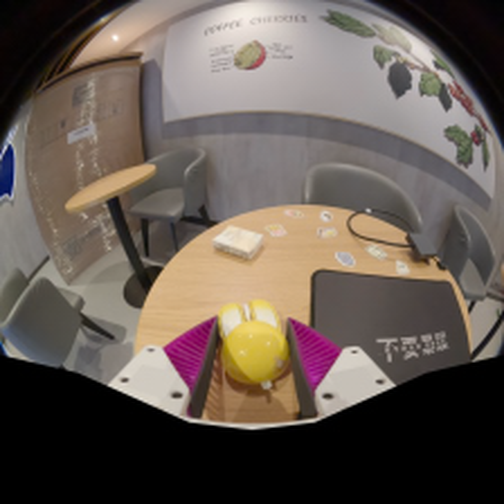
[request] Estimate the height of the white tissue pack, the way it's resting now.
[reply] 2.2 centimetres.
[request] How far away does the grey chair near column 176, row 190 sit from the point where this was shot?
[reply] 152.2 centimetres.
